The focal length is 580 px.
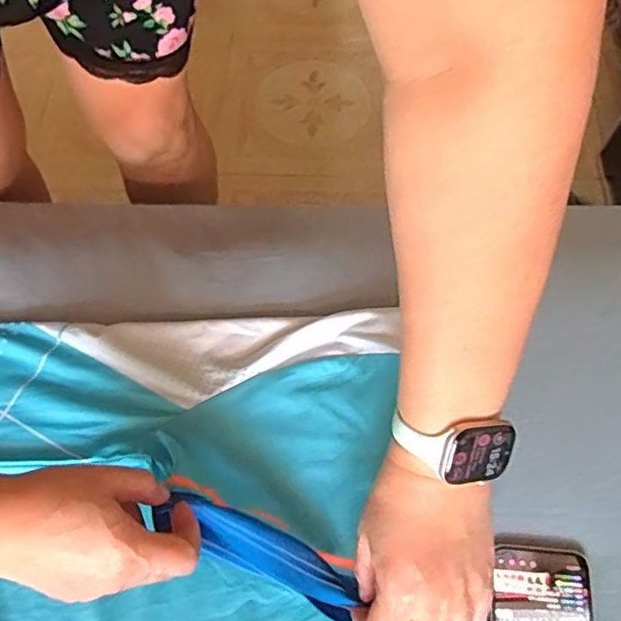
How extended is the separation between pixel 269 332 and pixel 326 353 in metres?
0.052

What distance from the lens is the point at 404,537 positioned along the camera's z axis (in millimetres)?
342

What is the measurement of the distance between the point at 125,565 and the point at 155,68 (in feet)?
1.511

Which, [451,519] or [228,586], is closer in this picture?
[451,519]

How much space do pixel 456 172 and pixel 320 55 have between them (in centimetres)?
118.6

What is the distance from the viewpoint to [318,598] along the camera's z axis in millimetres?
395

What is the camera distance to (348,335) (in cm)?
49.4

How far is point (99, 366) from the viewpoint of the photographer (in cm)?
48.4

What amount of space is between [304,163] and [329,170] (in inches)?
2.48

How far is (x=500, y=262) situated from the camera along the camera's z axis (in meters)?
0.289

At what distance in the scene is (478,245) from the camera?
0.286 metres

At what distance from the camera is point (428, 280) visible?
304 mm

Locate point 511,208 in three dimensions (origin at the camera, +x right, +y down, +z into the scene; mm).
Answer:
(89, -45, 275)

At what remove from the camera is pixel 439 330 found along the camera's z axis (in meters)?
0.310

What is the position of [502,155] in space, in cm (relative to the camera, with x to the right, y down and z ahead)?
(8.2, -6.5, 26.4)

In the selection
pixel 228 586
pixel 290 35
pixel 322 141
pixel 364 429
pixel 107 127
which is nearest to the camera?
pixel 228 586

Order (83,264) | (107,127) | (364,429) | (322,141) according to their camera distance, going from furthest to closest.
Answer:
1. (322,141)
2. (107,127)
3. (83,264)
4. (364,429)

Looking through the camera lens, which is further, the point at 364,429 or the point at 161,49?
the point at 161,49

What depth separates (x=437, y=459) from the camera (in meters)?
0.330

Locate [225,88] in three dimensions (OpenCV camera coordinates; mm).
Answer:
(-196, -504, 1385)

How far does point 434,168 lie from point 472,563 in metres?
0.231

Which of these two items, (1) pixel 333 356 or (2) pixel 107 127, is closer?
(1) pixel 333 356

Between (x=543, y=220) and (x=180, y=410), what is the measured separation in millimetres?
307
